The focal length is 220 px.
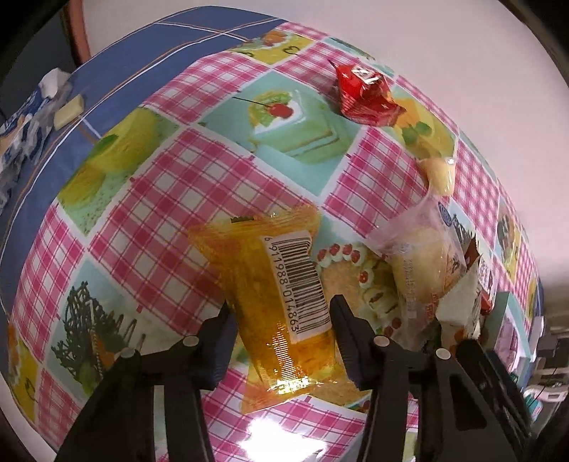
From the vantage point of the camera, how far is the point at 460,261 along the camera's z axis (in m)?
0.114

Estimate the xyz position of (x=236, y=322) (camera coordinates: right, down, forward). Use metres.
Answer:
(-0.022, 0.036, 0.094)

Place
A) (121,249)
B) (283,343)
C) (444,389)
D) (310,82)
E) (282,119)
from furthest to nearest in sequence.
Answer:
1. (310,82)
2. (282,119)
3. (121,249)
4. (283,343)
5. (444,389)

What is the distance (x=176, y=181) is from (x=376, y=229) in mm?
151

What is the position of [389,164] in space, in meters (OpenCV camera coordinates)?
(0.101, -0.076, 0.180)

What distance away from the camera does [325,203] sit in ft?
0.506

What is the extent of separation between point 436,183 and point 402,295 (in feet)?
0.419

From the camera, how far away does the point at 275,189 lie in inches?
5.83

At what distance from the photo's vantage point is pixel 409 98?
212 millimetres

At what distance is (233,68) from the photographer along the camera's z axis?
0.172 meters

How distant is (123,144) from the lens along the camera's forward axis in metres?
0.130

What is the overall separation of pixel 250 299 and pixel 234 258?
1.9 cm

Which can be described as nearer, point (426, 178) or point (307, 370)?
point (307, 370)

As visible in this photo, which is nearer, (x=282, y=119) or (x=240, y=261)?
(x=240, y=261)

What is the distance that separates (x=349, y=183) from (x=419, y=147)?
12.6 centimetres

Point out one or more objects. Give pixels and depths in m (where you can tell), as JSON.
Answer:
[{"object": "orange snack packet", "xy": [274, 284], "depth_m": 0.088}, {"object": "clear bread packet", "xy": [420, 267]}, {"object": "yellow jelly cup", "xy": [441, 174], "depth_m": 0.162}, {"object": "red pouch", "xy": [366, 96], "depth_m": 0.148}]

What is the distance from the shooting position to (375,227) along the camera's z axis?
159mm

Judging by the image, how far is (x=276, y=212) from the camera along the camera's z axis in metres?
0.144
